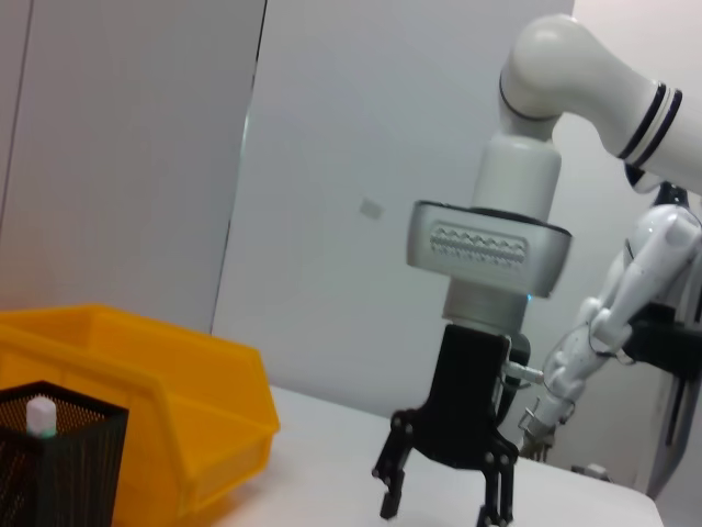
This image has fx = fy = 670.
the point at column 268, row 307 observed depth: 92 centimeters
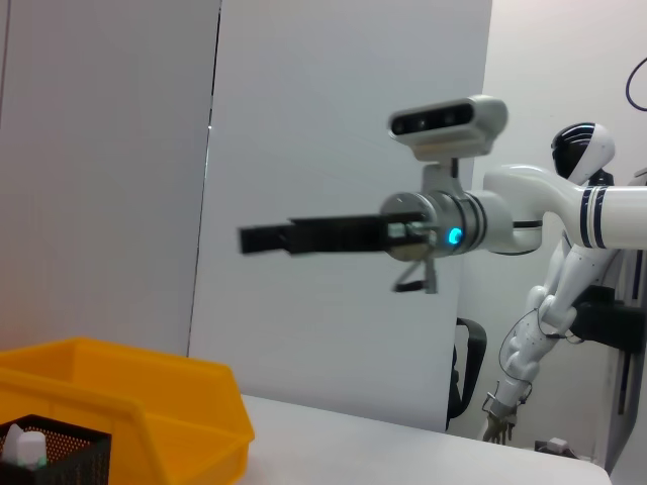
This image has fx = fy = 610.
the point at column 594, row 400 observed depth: 228 centimeters
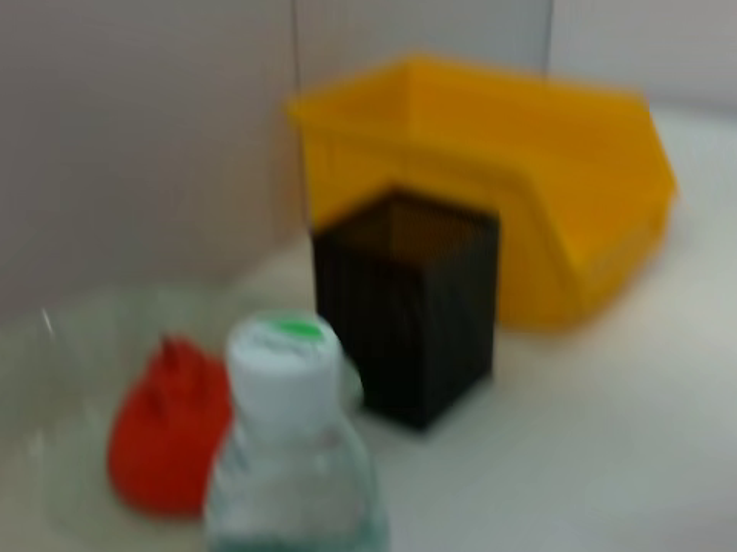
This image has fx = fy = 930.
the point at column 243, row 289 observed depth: 64 centimeters
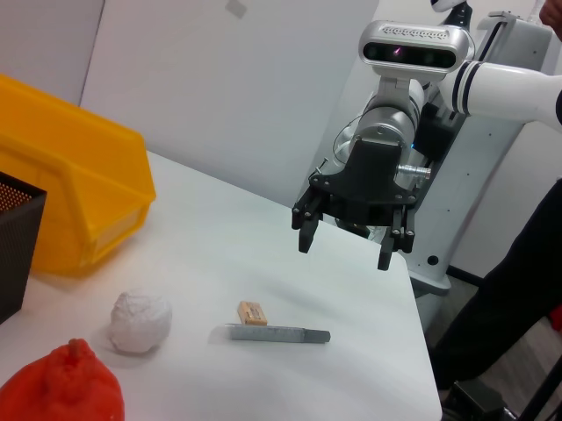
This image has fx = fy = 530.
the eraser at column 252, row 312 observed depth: 54 centimeters
